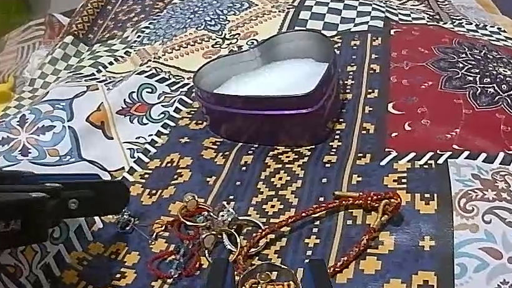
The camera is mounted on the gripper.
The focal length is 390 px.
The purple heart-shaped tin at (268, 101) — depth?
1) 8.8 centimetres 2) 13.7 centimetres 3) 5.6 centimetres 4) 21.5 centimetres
4
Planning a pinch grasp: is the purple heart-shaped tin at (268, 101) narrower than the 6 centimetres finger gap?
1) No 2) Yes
1
